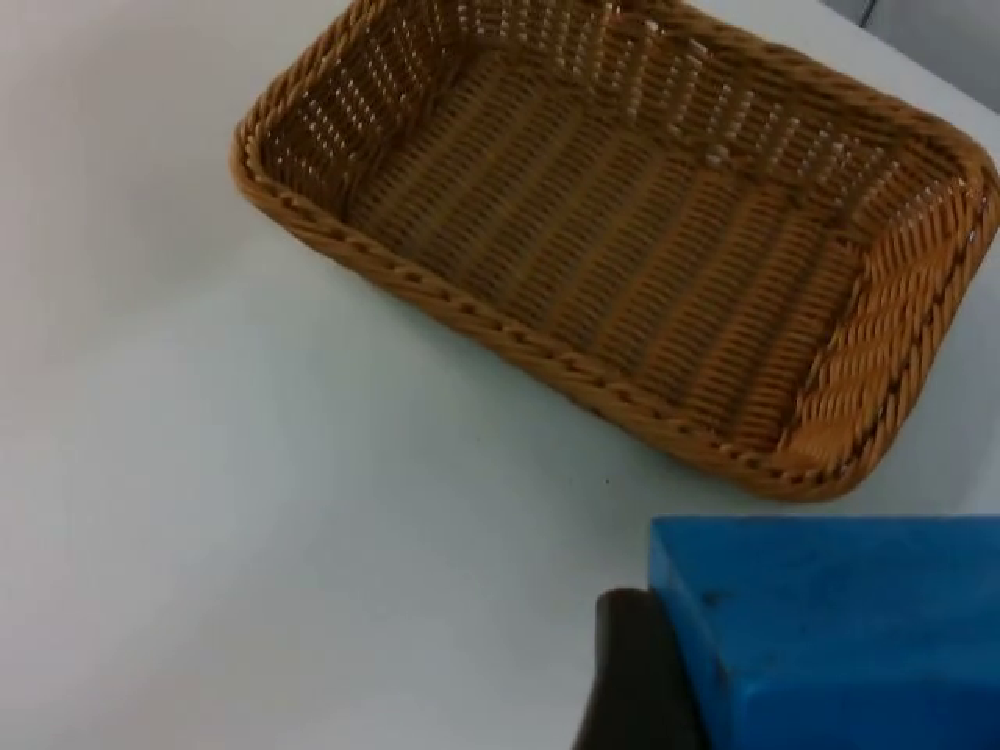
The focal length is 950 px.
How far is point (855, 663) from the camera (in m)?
0.08
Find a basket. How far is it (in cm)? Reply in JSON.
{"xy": [727, 242], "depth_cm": 44.7}
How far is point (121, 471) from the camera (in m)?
0.41
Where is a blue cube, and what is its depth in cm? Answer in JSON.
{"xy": [838, 633], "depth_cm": 8.8}
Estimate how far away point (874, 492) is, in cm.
40.9
